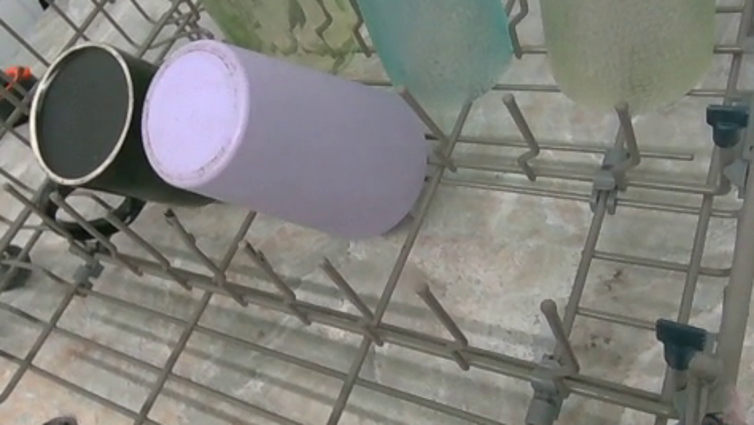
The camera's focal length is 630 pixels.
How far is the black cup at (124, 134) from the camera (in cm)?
34.0
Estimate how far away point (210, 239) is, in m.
0.428
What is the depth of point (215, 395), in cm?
32.8
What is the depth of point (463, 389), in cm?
30.4
